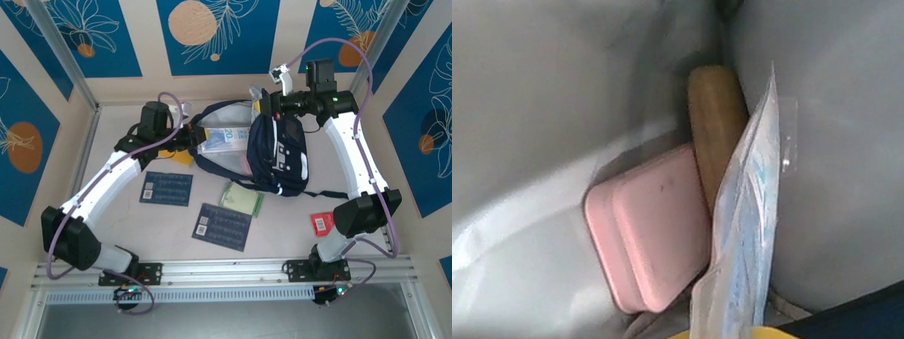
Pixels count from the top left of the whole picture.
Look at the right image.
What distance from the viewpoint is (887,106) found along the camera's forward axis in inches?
9.70

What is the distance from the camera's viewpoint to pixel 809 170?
11.16 inches

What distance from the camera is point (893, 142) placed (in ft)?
0.81

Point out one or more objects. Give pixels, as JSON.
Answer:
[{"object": "pink case", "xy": [650, 241]}, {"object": "tan rod", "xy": [716, 124]}]

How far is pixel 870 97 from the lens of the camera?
25.2 centimetres

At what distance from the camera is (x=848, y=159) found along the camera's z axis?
0.26 m
